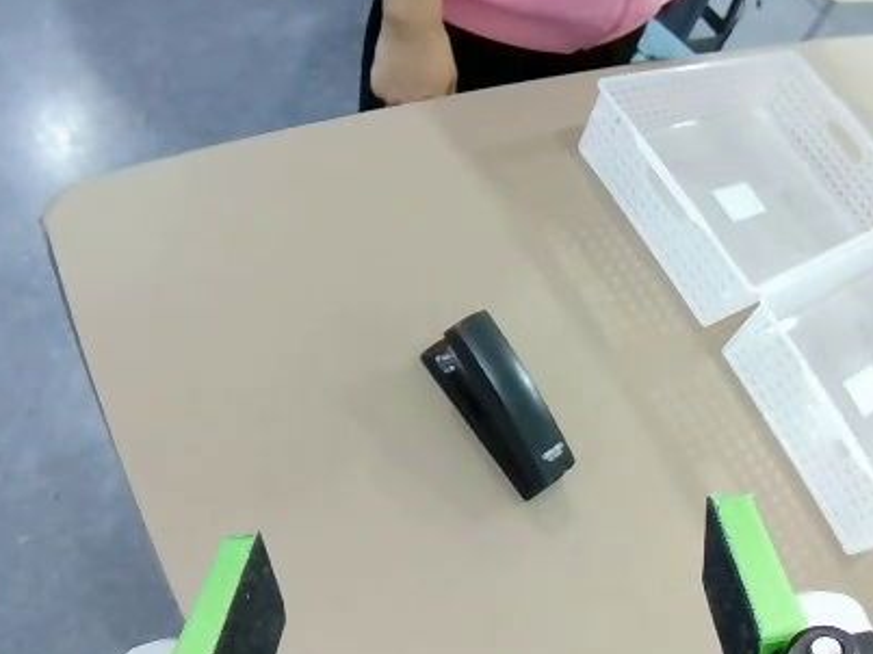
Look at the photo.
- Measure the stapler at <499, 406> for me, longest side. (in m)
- I make the stapler at <499, 406> about 0.112 m.
